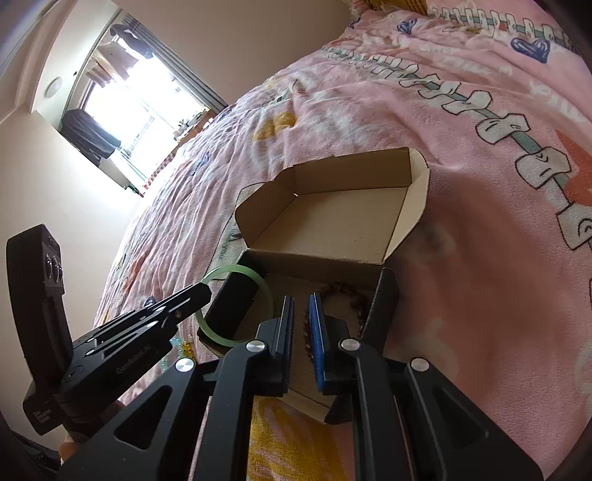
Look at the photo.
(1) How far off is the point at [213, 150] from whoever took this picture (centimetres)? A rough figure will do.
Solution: Depth: 70 cm.
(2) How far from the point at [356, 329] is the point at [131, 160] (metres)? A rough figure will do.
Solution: Around 3.56 m, point to point.
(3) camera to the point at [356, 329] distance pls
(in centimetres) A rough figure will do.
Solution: Looks like 16 cm.
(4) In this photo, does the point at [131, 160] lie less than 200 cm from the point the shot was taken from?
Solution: No
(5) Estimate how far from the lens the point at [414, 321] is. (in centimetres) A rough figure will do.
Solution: I'd say 14 cm.
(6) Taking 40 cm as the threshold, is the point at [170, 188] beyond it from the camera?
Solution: Yes
